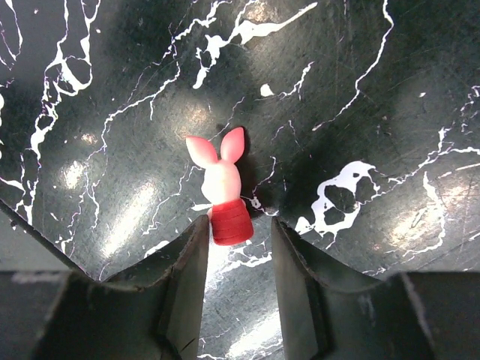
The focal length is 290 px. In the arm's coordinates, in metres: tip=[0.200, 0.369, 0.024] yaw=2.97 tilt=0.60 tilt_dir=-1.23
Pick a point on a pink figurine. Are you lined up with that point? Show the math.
Pink figurine: at (232, 226)
Going straight down, the gripper lands at: (239, 221)
Error right in the image ≈ 0.000 m
Error up in the image ≈ 0.001 m
Image right, in the arm's axes = (cos(yaw), sin(yaw)) = (cos(2.97), sin(2.97)) = (-0.985, 0.171)
Image up, in the arm's axes = (-sin(yaw), cos(yaw)) = (-0.171, -0.985)
Move = error right × image right + error up × image up = 0.000 × (-0.985, 0.171) + 0.001 × (-0.171, -0.985) = (0.000, -0.001) m
New position = tip + move = (0.200, 0.369) + (0.000, -0.001) = (0.200, 0.368) m
Distance to move = √(0.000² + (-0.001)²) = 0.001 m
Lined up (within 0.02 m)? 0.001 < 0.02, so yes
